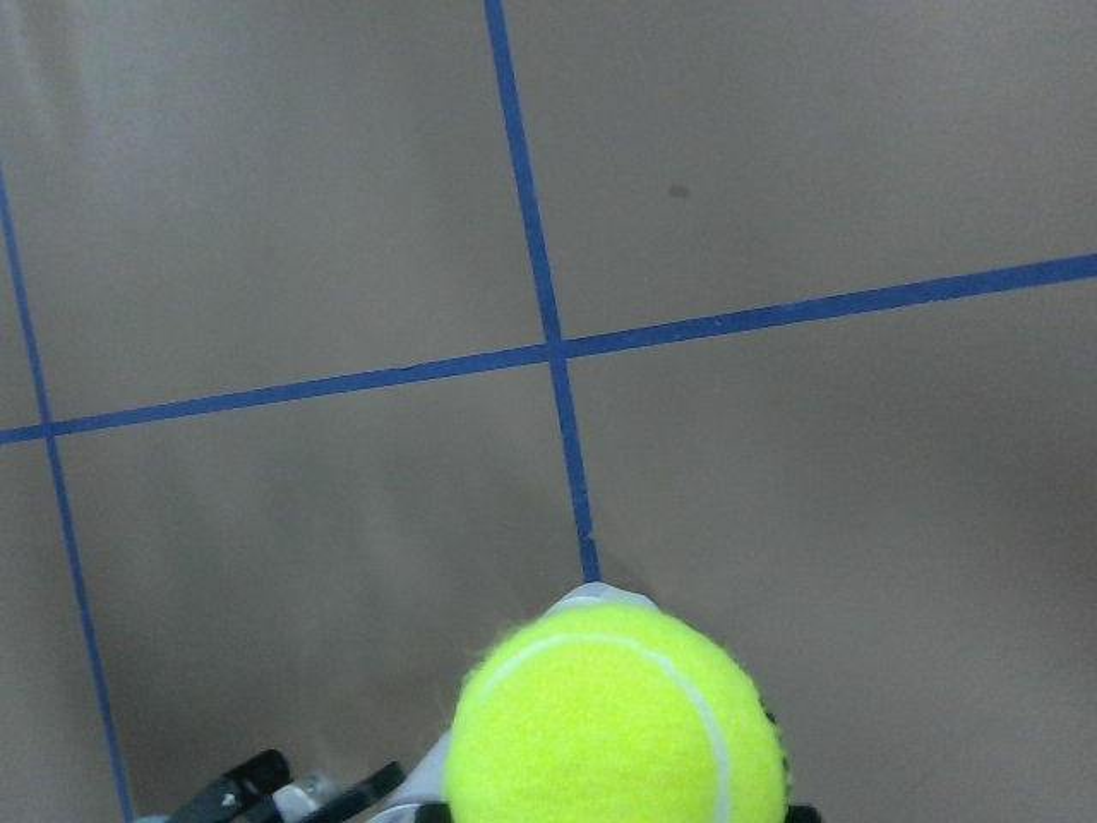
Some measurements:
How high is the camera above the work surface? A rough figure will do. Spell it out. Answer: Forty-one centimetres
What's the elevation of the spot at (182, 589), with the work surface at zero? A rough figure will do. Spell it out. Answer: Zero centimetres
